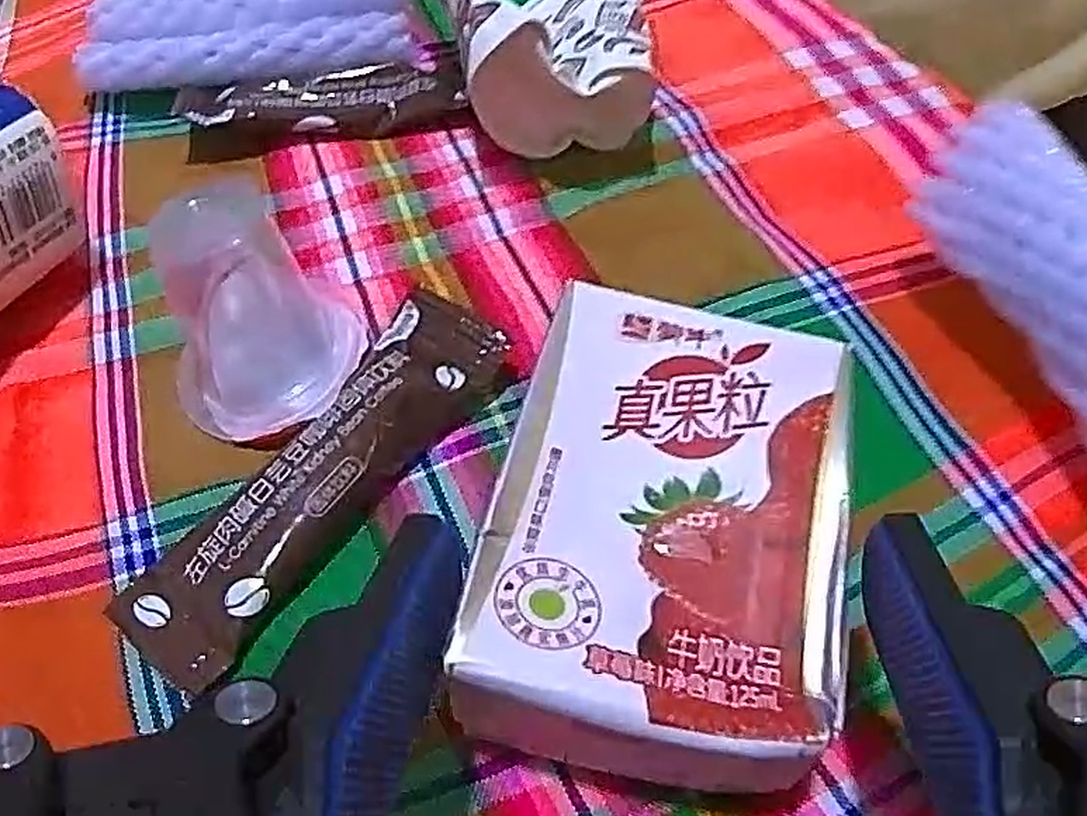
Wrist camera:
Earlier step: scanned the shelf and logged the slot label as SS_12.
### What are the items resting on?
A colorful plaid cloth

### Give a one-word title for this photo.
Picnic

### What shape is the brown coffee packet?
It is a long, narrow, flat rectangle.

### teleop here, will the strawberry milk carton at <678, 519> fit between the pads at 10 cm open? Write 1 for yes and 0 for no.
1

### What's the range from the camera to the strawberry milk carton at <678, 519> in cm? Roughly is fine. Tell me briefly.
About 12 cm.

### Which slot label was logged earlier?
SS_12

